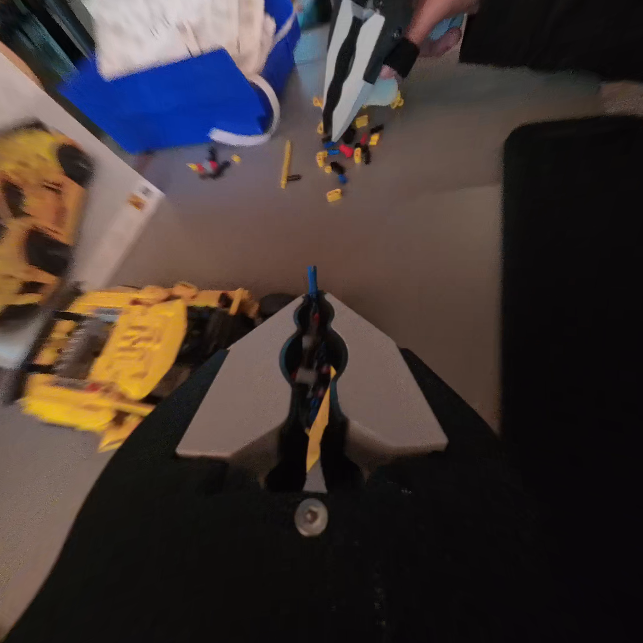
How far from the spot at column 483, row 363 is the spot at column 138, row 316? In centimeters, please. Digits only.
24.5
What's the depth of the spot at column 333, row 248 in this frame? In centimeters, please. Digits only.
27.2
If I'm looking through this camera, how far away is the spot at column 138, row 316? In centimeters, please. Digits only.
19.6
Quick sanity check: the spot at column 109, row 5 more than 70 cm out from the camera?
Nope
